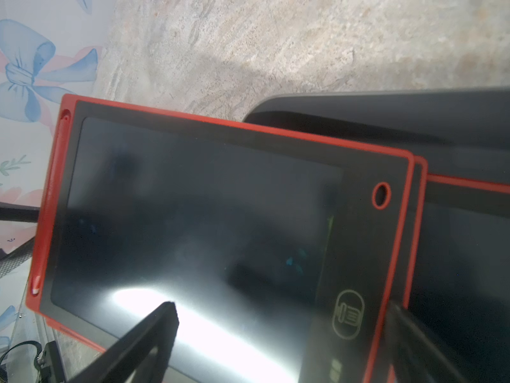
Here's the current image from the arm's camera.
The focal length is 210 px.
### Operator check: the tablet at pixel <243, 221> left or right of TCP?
From what I can see, left.

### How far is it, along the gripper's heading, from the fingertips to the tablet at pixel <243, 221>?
Close to 2.3 centimeters.

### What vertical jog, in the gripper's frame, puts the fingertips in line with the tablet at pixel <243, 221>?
3.0 centimeters up relative to the gripper axis.

